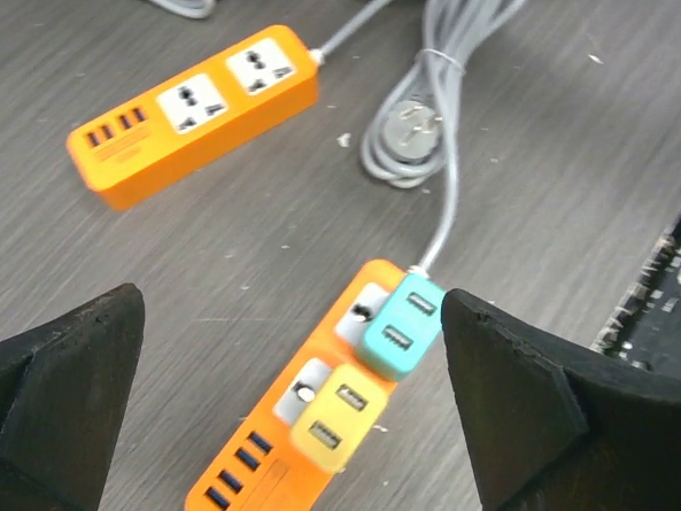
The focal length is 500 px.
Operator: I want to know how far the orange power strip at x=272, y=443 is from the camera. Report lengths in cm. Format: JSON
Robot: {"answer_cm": 23.2}
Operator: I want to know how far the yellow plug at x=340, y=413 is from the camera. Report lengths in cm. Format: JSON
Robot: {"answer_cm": 19.5}
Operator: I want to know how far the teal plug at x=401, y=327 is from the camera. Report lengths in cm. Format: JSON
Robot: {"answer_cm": 20.6}
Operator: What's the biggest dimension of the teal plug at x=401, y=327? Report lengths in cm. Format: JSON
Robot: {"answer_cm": 4.4}
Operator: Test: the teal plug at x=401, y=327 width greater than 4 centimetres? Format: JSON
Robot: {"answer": false}
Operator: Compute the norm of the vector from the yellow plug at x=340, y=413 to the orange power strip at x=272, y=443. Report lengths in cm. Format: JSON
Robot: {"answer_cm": 5.4}
